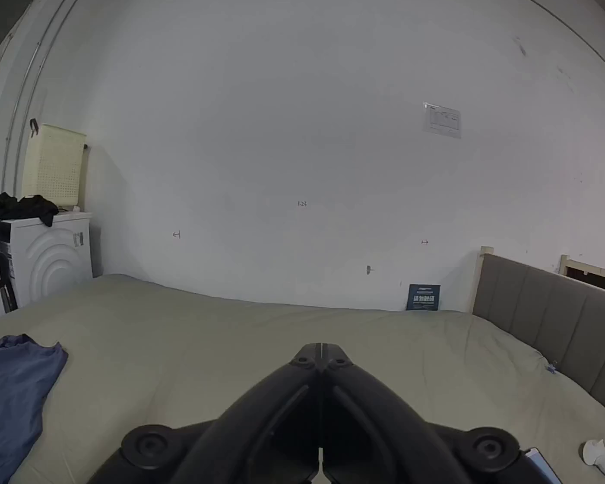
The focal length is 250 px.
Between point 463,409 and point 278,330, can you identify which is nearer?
point 463,409

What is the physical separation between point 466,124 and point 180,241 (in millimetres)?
1617

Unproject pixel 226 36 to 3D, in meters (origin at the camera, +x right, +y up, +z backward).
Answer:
(-0.458, 1.143, -1.025)

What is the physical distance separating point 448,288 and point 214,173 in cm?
131.9

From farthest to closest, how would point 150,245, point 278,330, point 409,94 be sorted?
point 150,245 → point 409,94 → point 278,330

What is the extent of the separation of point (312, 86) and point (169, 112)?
2.564 ft

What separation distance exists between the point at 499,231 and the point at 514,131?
0.62 m

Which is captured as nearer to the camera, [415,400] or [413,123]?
[415,400]

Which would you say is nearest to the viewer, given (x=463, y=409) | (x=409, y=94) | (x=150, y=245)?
(x=463, y=409)

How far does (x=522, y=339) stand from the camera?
2.007 ft

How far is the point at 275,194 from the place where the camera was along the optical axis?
1.12 metres

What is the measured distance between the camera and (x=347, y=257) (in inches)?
44.44

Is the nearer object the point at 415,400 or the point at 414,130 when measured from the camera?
the point at 415,400

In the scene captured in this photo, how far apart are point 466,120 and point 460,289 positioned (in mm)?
915

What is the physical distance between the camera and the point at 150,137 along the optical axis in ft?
3.69

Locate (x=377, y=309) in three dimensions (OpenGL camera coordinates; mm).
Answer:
(367, -337, -1152)

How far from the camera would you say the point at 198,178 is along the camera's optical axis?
3.719 feet

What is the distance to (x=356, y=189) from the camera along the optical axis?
1087 mm

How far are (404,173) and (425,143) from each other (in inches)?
7.87

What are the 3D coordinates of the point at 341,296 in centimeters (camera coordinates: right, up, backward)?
(18.7, -26.5, -115.2)

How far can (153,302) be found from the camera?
0.93 meters

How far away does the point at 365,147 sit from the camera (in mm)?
1060

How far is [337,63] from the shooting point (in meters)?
1.01
